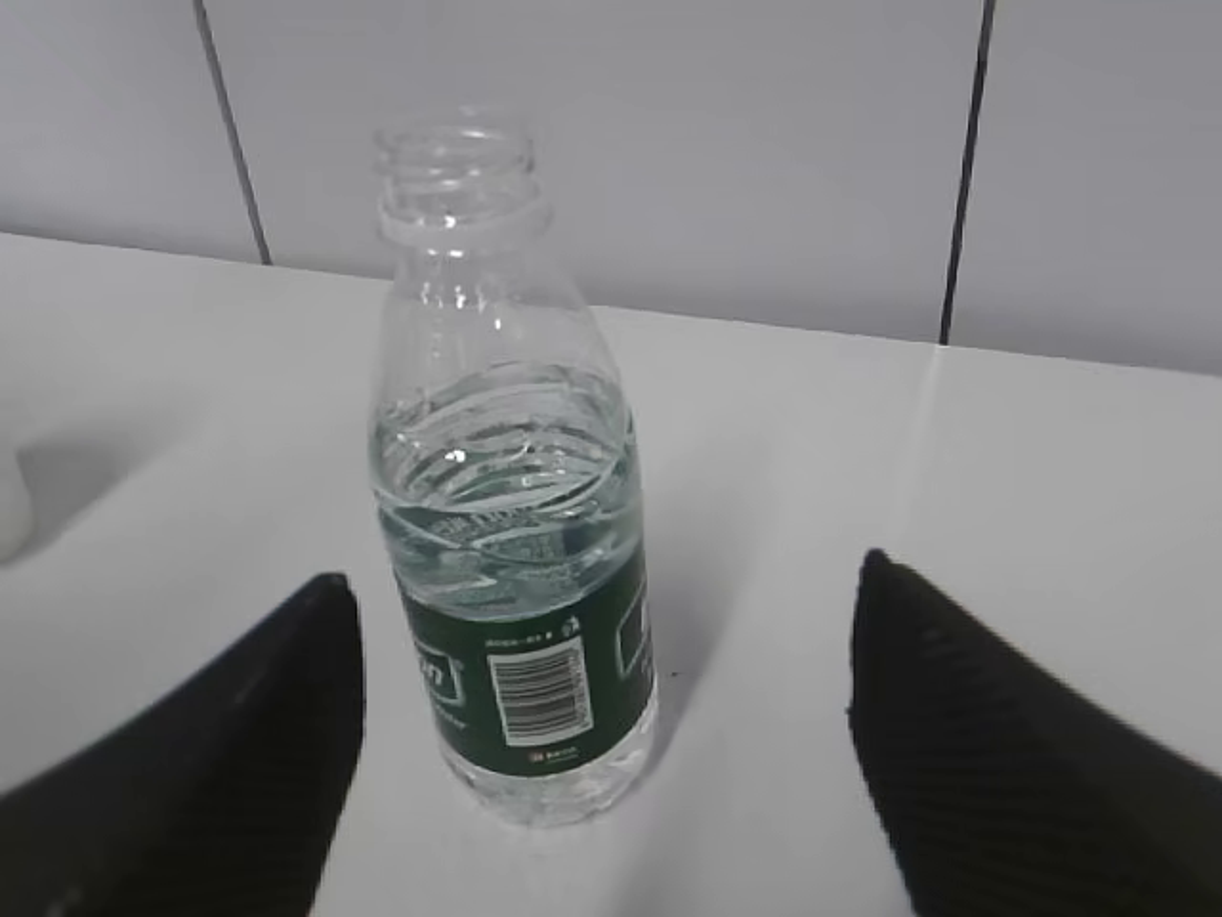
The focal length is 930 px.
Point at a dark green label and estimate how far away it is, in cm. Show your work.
Pixel: (537, 696)
Endpoints: (429, 692), (649, 652)
Size in pixels = sqrt((649 - 429)^2 + (692 - 652)^2) = 224 px
Actual size ≈ 5.5 cm
Depth = focal length * actual size / size in pixels = 930 * 5.5 / 224 = 22.8 cm
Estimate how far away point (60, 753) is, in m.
0.285
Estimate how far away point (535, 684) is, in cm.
21.3
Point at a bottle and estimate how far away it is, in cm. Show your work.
Pixel: (503, 440)
Endpoints: (372, 483), (636, 450)
Size in pixels = sqrt((636 - 372)^2 + (483 - 450)^2) = 266 px
Actual size ≈ 5.9 cm
Depth = focal length * actual size / size in pixels = 930 * 5.9 / 266 = 20.6 cm
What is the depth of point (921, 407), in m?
0.409
